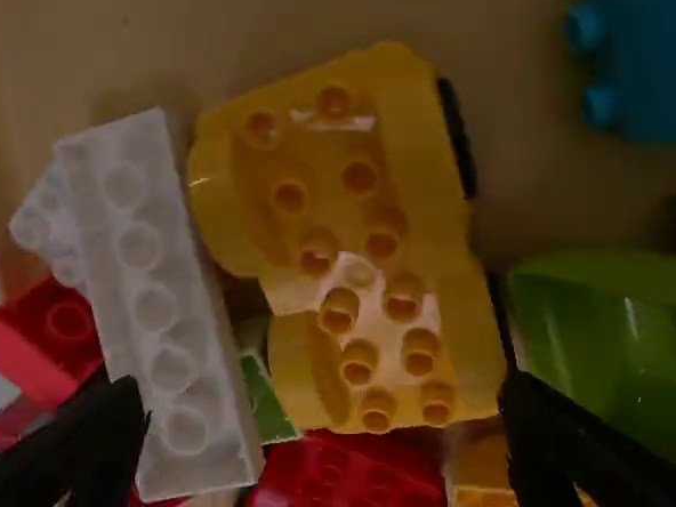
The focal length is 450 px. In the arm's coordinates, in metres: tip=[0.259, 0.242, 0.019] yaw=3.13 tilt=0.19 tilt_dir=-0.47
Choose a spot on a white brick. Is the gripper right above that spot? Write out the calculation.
White brick: at (155, 307)
Where the gripper would land: (336, 350)
Offset right in the image ≈ -0.048 m
Offset up in the image ≈ 0.007 m
Image right, in the arm's axes = (cos(yaw), sin(yaw)) = (cos(3.13), sin(3.13)) = (-1.000, 0.012)
Image up, in the arm's axes = (-sin(yaw), cos(yaw)) = (-0.012, -1.000)
Move = offset right * image right + offset up * image up = -0.048 * (-1.000, 0.012) + 0.007 * (-0.012, -1.000) = (0.048, -0.008) m
New position = tip + move = (0.259, 0.242) + (0.048, -0.008) = (0.307, 0.234) m
Length of the move = sqrt(0.048^2 + (-0.008)^2) = 0.049 m
Lined up (within 0.02 m)? 0.049 >= 0.02, so no
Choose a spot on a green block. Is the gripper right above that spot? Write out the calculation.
Green block: at (264, 397)
Where the gripper would land: (336, 350)
Offset right in the image ≈ -0.019 m
Offset up in the image ≈ -0.015 m
Image right, in the arm's axes = (cos(yaw), sin(yaw)) = (cos(3.13), sin(3.13)) = (-1.000, 0.012)
Image up, in the arm's axes = (-sin(yaw), cos(yaw)) = (-0.012, -1.000)
Move = offset right * image right + offset up * image up = -0.019 * (-1.000, 0.012) + (-0.015) * (-0.012, -1.000) = (0.019, 0.015) m
New position = tip + move = (0.259, 0.242) + (0.019, 0.015) = (0.278, 0.257) m
Length of the move = sqrt(0.019^2 + 0.015^2) = 0.024 m
Lined up (within 0.02 m)? 0.024 >= 0.02, so no
